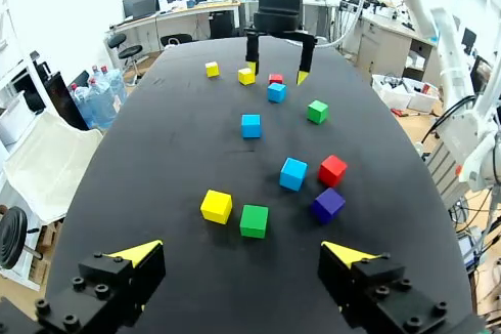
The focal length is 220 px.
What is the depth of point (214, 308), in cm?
20.5
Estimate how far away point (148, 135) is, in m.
0.408
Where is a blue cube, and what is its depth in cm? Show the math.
Location: (293, 172)
Edge pixels: (287, 188), (297, 160)
Size in pixels = √((297 - 287)² + (188 - 160)²) = 30 px
True size ≈ 4.2 cm
Depth = focal length × true size / size in pixels = 220 × 4.2 / 30 = 30.8 cm
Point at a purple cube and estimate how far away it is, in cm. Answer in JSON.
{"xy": [329, 202], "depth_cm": 25.3}
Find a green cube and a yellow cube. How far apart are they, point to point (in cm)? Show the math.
Green cube: at (255, 215), depth ≈ 25.0 cm
Yellow cube: at (216, 207), depth ≈ 26.0 cm
Difference across the image ≈ 4.8 cm
Depth difference = 26.0 - 25.0 = 1.0 cm
Straight-line distance = √(difference across the image² + depth difference²) = √(4.8² + 1.0²) = 4.9 cm
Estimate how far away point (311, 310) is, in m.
0.195
